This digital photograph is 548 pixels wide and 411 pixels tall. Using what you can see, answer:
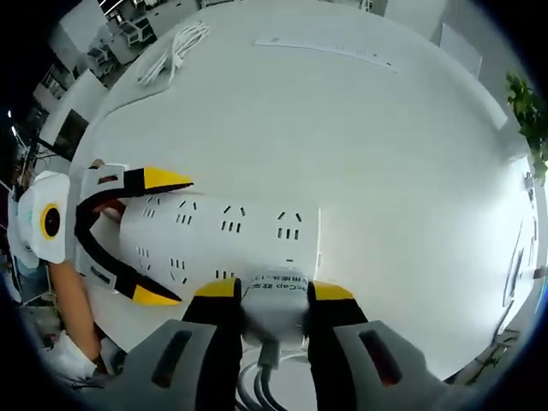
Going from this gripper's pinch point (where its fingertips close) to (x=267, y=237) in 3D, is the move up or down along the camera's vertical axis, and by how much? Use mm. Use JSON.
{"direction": "up", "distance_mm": 31}

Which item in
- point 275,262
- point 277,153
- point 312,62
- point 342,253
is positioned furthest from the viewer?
point 312,62

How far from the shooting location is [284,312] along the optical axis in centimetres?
7.8

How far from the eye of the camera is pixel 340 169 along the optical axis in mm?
187

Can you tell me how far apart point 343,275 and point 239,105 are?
0.24 m

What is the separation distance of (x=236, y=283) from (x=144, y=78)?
429mm

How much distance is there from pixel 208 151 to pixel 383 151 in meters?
0.21

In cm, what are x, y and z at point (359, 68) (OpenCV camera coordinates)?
(15.0, -24.9, 22.6)

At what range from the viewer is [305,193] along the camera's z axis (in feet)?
0.60

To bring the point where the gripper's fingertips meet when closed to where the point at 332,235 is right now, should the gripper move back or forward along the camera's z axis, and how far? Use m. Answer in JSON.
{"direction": "forward", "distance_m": 0.045}

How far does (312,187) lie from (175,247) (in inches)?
5.84

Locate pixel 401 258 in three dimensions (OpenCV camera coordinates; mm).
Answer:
(141, 56, 162)

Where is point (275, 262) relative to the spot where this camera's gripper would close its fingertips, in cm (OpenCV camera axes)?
(-1.1, -1.0, 1.7)

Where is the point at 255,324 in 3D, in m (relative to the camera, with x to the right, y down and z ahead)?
(-0.010, 0.059, 0.078)

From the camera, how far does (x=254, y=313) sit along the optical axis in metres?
0.08

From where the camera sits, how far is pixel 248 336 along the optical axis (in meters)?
0.08

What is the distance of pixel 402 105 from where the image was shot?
205mm

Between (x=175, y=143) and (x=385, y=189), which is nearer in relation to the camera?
(x=385, y=189)

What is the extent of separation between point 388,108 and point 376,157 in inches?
4.05

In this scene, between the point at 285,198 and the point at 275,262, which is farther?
the point at 285,198

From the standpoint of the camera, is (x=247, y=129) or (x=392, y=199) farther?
(x=247, y=129)

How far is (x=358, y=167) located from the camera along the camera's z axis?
0.19 m

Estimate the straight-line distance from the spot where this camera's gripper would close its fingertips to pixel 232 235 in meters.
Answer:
0.06

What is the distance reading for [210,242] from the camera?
0.502 ft

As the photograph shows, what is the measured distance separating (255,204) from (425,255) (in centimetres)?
20.8

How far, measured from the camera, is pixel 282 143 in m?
0.20

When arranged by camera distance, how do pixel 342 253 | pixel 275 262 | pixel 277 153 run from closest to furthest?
pixel 275 262 < pixel 342 253 < pixel 277 153
